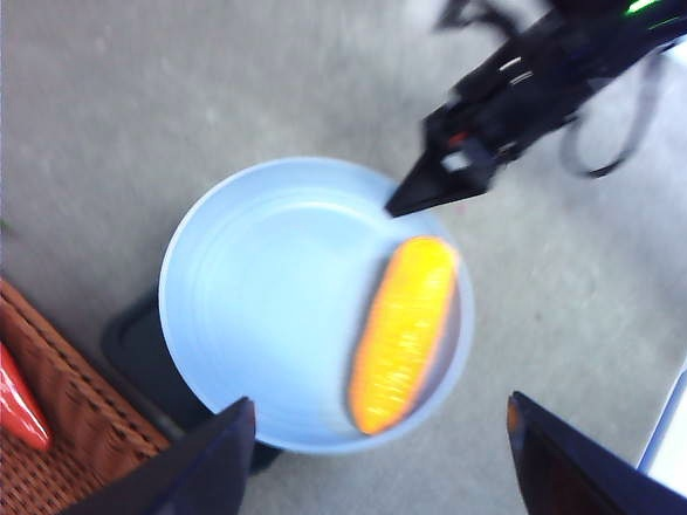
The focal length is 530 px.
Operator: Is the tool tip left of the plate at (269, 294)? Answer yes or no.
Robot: No.
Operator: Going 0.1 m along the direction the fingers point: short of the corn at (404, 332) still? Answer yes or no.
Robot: Yes.
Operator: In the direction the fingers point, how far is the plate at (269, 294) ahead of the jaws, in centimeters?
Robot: 26.1 cm.
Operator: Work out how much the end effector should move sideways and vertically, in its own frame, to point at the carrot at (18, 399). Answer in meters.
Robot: Left 0.236 m, down 0.121 m.
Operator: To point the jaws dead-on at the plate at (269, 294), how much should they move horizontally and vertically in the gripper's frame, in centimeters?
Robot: Left 8.5 cm, down 7.6 cm.
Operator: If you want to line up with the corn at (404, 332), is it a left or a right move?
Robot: Right.
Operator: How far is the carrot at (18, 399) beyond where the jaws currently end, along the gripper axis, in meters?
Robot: 0.190 m.
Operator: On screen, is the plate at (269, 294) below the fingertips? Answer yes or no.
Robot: No.
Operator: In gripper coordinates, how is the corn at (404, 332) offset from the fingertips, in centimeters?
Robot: Right 1.4 cm, down 9.3 cm, forward 23.0 cm.
